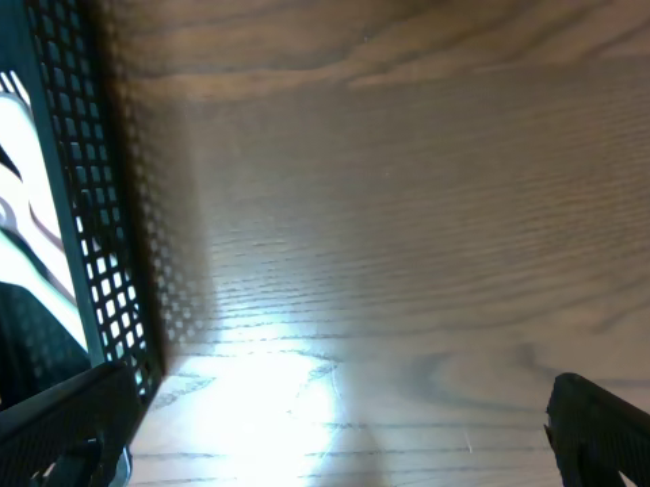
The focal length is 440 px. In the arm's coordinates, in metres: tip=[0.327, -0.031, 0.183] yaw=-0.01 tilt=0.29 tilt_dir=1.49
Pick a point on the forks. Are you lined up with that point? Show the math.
Forks: at (3, 257)
Spot straight below the gripper: (334, 252)
Gap right in the picture ≈ -0.197 m
Gap up in the picture ≈ 0.001 m
Picture right, in the arm's axes = (cos(yaw), sin(yaw)) = (cos(-0.01), sin(-0.01)) = (1.000, -0.010)
Picture up, in the arm's axes = (-sin(yaw), cos(yaw)) = (0.010, 1.000)
Move = gap right · picture right + gap up · picture up = -0.197 · (1.000, -0.010) + 0.001 · (0.010, 1.000) = (-0.197, 0.003) m
New position = tip + move = (0.327, -0.031) + (-0.197, 0.003) = (0.130, -0.028) m
Distance to move = √((-0.197)² + 0.003²) = 0.197 m
Lined up (within 0.02 m)? 0.197 ≥ 0.02, so no
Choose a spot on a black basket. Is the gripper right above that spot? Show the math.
Black basket: at (113, 271)
Spot straight below the gripper: (334, 252)
Gap right in the picture ≈ -0.124 m
Gap up in the picture ≈ -0.003 m
Picture right, in the arm's axes = (cos(yaw), sin(yaw)) = (cos(-0.01), sin(-0.01)) = (1.000, -0.010)
Picture up, in the arm's axes = (-sin(yaw), cos(yaw)) = (0.010, 1.000)
Move = gap right · picture right + gap up · picture up = -0.124 · (1.000, -0.010) + (-0.003) · (0.010, 1.000) = (-0.124, -0.002) m
New position = tip + move = (0.327, -0.031) + (-0.124, -0.002) = (0.203, -0.033) m
Distance to move = √((-0.124)² + (-0.002)²) = 0.124 m
Lined up (within 0.02 m)? 0.124 ≥ 0.02, so no
